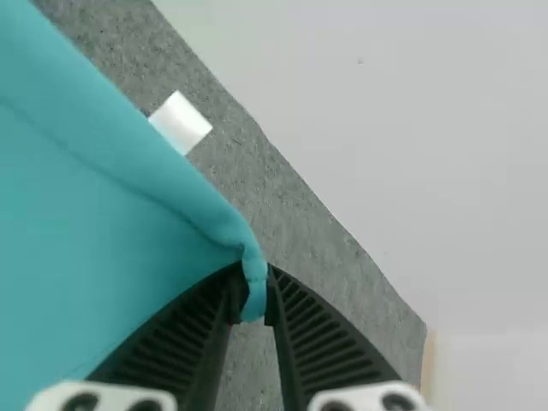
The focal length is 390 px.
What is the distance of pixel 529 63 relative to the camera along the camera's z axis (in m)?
0.291

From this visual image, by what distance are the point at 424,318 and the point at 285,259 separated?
306mm

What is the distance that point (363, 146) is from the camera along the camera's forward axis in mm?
397

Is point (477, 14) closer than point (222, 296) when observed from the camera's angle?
No

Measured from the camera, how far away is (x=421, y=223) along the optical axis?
1.457ft

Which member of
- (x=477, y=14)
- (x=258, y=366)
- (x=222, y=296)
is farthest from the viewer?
(x=258, y=366)

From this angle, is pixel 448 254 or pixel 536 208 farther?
pixel 448 254

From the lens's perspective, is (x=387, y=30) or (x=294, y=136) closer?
(x=387, y=30)

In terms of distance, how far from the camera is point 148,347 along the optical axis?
0.088 metres

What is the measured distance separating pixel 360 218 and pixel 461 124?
0.534 feet

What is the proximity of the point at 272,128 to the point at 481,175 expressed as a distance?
0.213 metres

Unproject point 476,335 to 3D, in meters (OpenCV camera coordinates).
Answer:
(0.273, 0.182, 0.545)

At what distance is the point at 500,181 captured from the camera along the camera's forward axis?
14.64 inches

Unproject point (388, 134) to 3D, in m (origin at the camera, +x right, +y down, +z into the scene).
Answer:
(0.103, -0.070, 0.376)

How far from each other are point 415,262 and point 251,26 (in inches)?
13.31

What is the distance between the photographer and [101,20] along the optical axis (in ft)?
0.994

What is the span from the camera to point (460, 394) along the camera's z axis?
1.694ft

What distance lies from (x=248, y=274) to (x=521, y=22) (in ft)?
0.919

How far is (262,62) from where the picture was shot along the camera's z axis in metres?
0.365

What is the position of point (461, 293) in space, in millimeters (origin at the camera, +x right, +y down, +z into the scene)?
(236, 115, 511)

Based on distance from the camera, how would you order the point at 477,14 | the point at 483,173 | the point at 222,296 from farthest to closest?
the point at 483,173, the point at 477,14, the point at 222,296

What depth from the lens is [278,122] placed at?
15.87 inches

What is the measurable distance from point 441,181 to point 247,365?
258 mm
